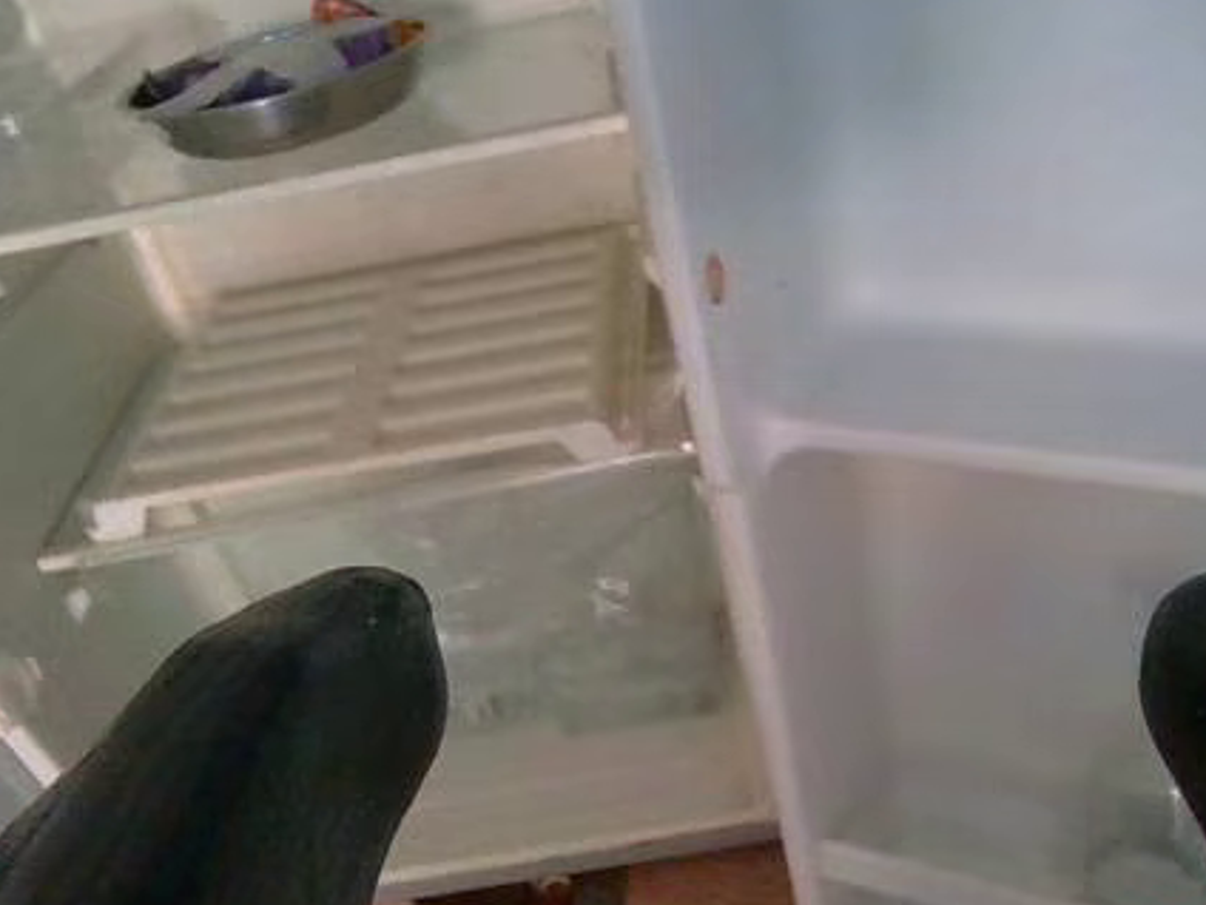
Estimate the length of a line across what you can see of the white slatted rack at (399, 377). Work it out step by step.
True size ≈ 30.5 cm
Edges: (126, 424), (642, 336)
Size in pixels = sqrt((642 - 126)^2 + (424 - 336)^2) = 523 px
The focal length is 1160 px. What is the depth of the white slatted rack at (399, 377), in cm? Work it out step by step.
Distance from the camera = focal length * true size / size in pixels = 1160 * 30.5 / 523 = 67.6 cm
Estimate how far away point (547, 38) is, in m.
0.585
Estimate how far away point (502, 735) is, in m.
0.769
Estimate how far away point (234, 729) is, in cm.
7.1
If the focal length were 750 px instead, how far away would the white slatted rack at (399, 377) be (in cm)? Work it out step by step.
Distance from the camera = focal length * true size / size in pixels = 750 * 30.5 / 523 = 43.7 cm
